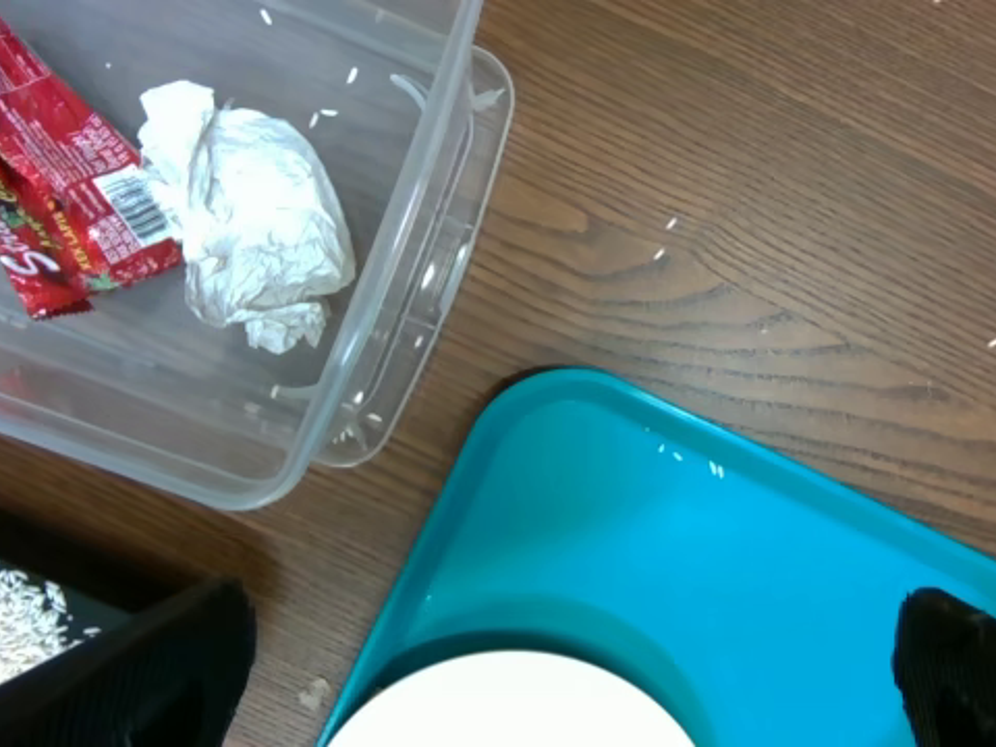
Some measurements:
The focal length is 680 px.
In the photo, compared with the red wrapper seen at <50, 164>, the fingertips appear lower.
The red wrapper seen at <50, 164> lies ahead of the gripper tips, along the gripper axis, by 7.5 inches.
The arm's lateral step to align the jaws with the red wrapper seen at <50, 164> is 7.8 inches left.
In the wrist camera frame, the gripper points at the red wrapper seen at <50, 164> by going up.
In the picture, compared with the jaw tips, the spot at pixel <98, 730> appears lower.
